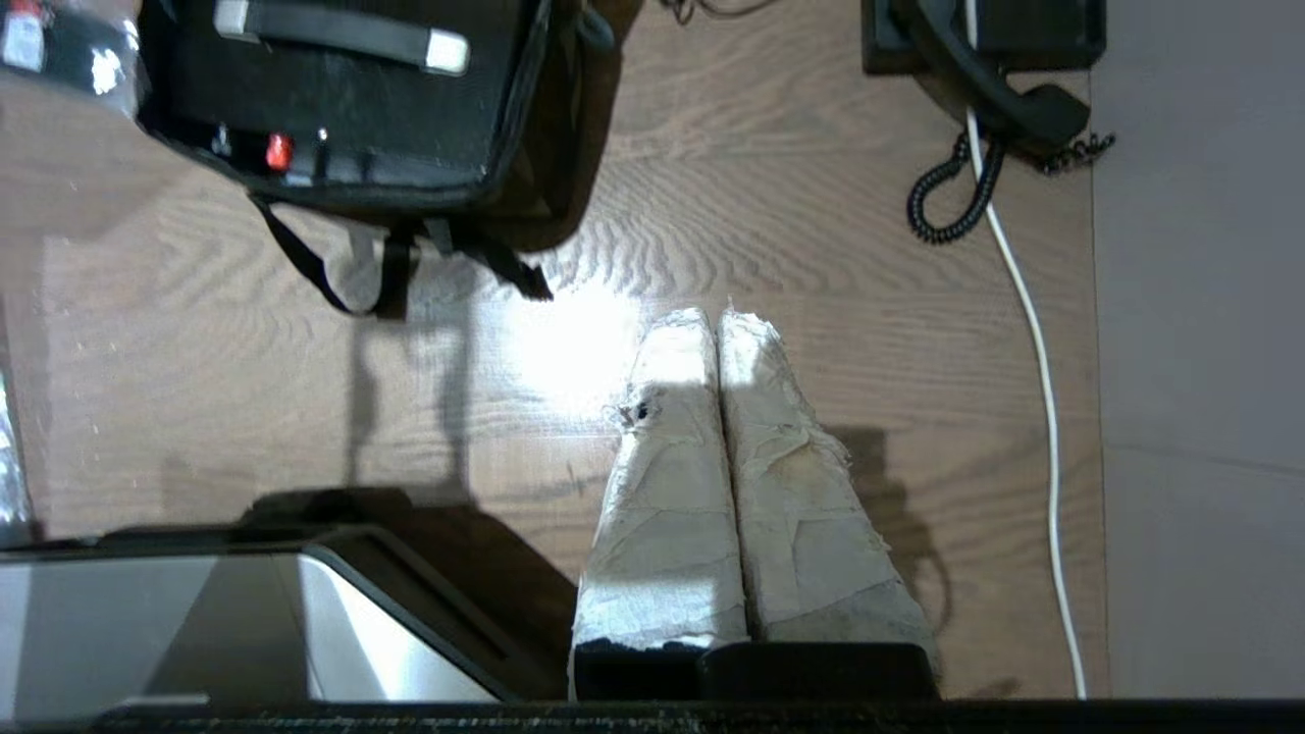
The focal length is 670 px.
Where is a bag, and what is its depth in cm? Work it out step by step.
Location: (382, 110)
Opposite edges: (188, 157), (575, 157)
Span in the image = 575 − 188 = 387 px
Real span ≈ 29.7 cm
Distance = focal length × real span / span in the image = 670 × 29.7 / 387 = 51.4 cm
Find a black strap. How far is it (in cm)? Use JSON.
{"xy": [396, 261], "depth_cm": 64.3}
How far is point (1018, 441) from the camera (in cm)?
62.1
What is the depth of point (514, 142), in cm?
48.5
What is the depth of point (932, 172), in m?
0.621
